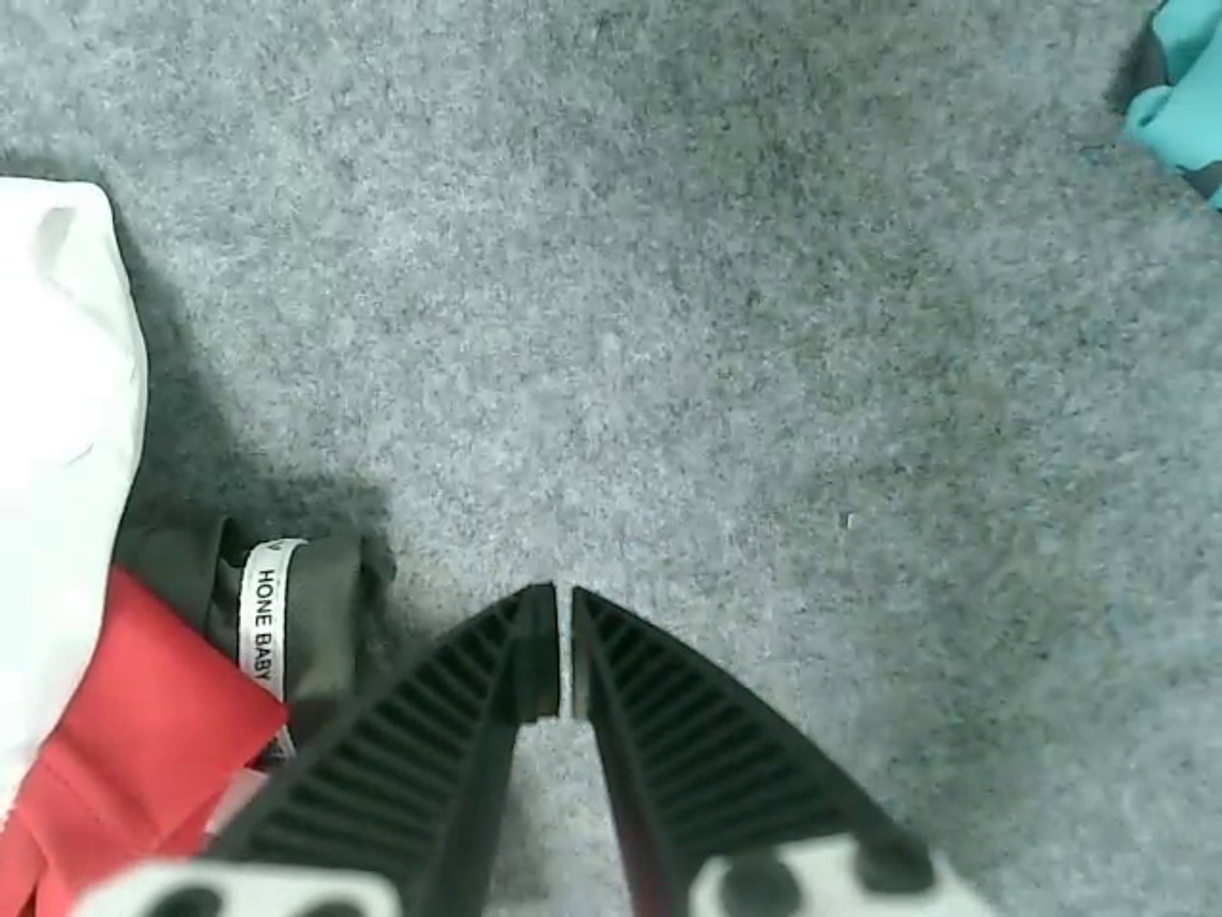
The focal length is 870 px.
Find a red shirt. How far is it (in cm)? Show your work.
Pixel: (132, 744)
Opposite edges: (49, 736), (214, 807)
Size in pixels = sqrt((214 - 49)**2 + (807 - 736)**2) = 180 px
Actual size ~ 3.3 cm
Depth = focal length * actual size / size in pixels = 870 * 3.3 / 180 = 15.9 cm
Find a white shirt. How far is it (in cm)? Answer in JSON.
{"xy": [58, 438], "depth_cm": 17.8}
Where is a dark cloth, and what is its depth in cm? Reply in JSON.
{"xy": [342, 593], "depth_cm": 19.1}
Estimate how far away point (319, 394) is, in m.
0.205
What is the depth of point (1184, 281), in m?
0.193
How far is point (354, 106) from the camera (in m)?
0.179
